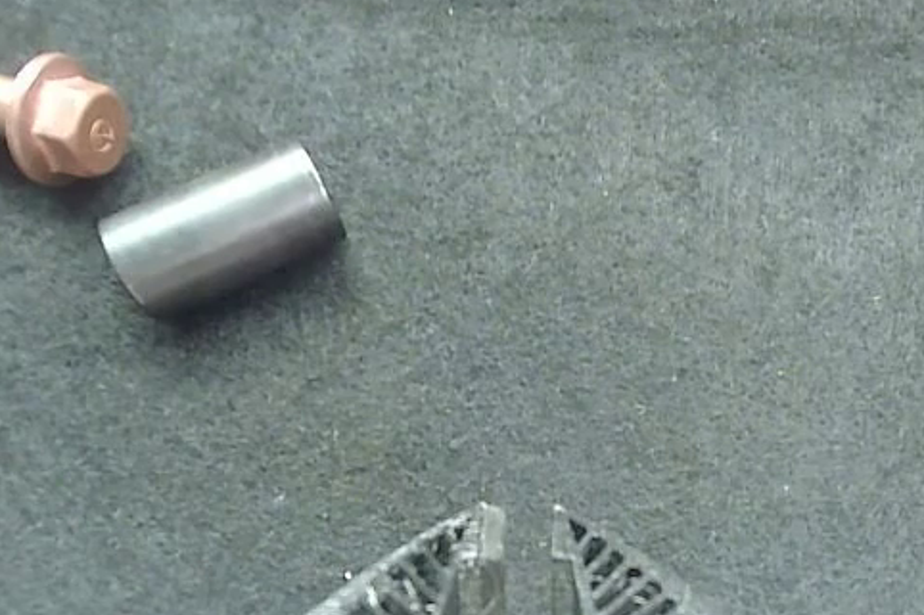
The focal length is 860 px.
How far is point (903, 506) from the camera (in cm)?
15.8
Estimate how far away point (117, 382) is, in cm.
14.9
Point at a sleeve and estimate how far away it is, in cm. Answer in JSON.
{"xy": [223, 232], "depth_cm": 14.5}
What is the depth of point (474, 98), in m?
0.17
